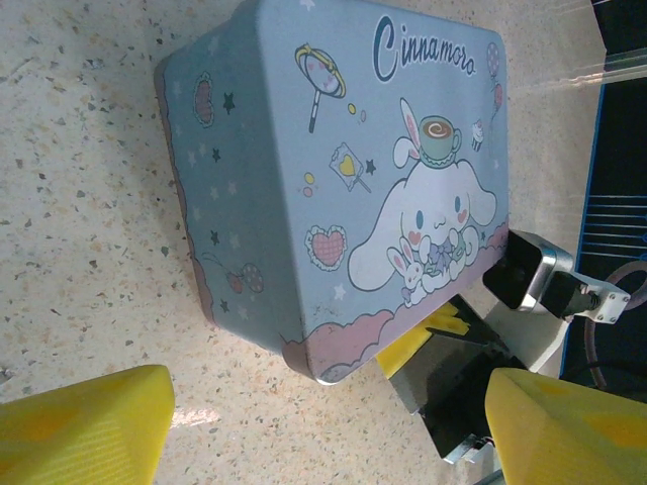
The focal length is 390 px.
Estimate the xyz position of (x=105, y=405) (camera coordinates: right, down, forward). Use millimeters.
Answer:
(-39, 29, 70)

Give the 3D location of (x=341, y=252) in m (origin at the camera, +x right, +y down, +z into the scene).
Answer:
(0.006, 0.003, 0.136)

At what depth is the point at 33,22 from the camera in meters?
0.130

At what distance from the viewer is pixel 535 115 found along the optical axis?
18.90 inches

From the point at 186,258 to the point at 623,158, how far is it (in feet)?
2.800

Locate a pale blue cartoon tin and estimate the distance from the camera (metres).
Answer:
(303, 162), 0.122 metres

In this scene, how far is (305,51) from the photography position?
11.8cm

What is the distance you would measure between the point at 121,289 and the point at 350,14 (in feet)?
0.435

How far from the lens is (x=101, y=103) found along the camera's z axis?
0.478ft

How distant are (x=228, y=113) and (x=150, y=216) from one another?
6.2 centimetres

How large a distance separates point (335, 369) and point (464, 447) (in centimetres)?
12.9

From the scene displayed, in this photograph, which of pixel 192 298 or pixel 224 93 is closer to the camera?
pixel 224 93

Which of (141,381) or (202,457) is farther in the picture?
(202,457)

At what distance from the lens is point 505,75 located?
0.219 metres

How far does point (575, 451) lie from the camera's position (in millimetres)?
61

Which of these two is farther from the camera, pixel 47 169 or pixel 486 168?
pixel 486 168

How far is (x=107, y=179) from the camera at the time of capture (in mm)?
149

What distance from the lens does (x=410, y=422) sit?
326 millimetres
